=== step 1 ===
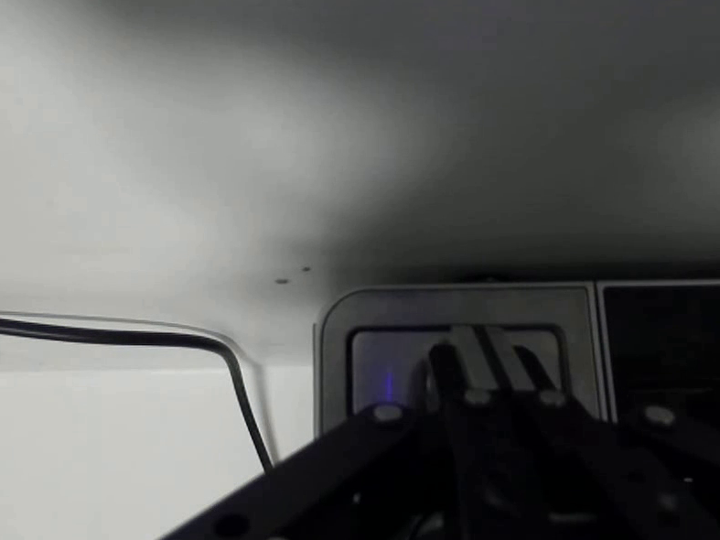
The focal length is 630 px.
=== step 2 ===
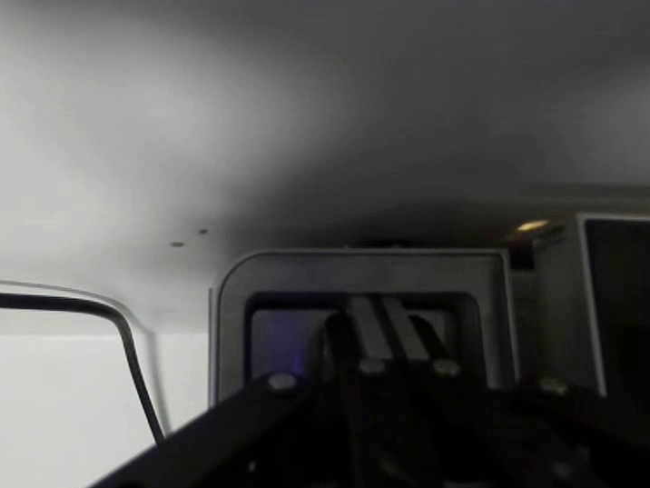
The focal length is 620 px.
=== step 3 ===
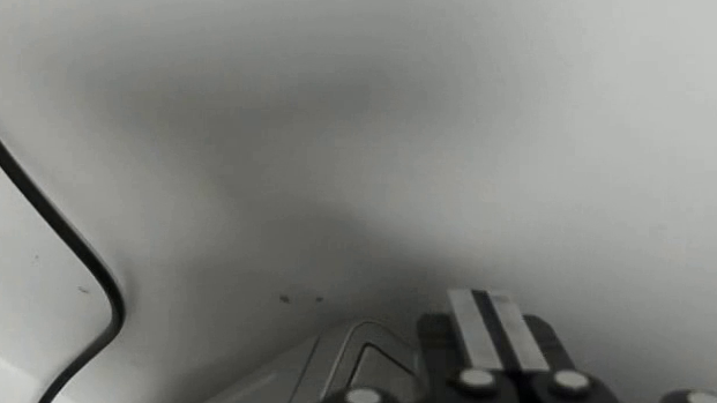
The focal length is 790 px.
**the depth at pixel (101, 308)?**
42.8 centimeters

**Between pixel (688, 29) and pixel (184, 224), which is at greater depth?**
Pixel (184, 224)

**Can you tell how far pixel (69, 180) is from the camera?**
35.3 centimeters

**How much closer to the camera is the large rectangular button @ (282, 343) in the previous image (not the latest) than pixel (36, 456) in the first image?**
30.2 centimeters

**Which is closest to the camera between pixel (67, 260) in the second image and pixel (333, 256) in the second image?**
Pixel (333, 256) in the second image

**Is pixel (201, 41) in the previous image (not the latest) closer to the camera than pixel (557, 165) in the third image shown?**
Yes

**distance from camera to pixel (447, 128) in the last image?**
26.1 centimeters

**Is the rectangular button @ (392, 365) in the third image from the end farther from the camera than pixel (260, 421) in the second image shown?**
Yes

